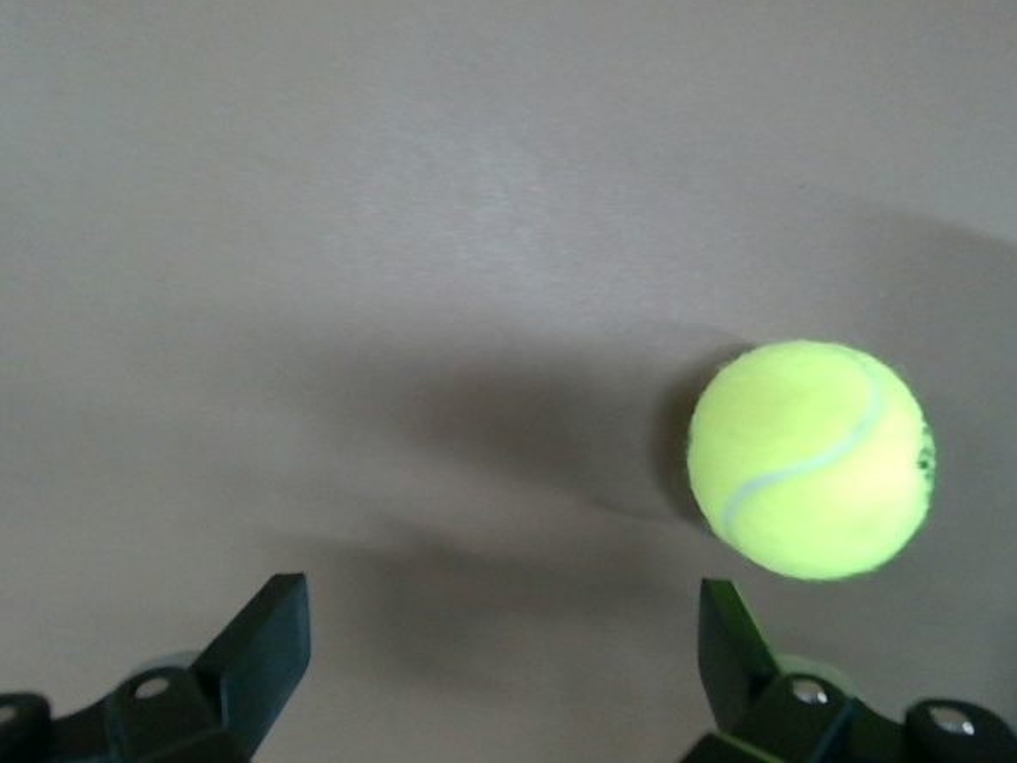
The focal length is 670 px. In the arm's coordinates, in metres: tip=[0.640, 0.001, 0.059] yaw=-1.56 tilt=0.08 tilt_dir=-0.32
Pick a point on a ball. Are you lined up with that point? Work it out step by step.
Ball: at (811, 461)
Where the gripper would land: (515, 525)
Gap right in the picture ≈ 0.074 m
Gap up in the picture ≈ 0.032 m
Picture right, in the arm's axes = (cos(yaw), sin(yaw)) = (cos(-1.56), sin(-1.56)) = (0.011, -1.000)
Picture up, in the arm's axes = (-sin(yaw), cos(yaw)) = (1.000, 0.011)
Move = gap right · picture right + gap up · picture up = 0.074 · (0.011, -1.000) + 0.032 · (1.000, 0.011) = (0.033, -0.074) m
Goal = tip + move = (0.640, 0.001) + (0.033, -0.074) = (0.673, -0.073) m
Distance to move = √(0.033² + (-0.074)²) = 0.081 m
Lined up (within 0.02 m)? 0.081 ≥ 0.02, so no
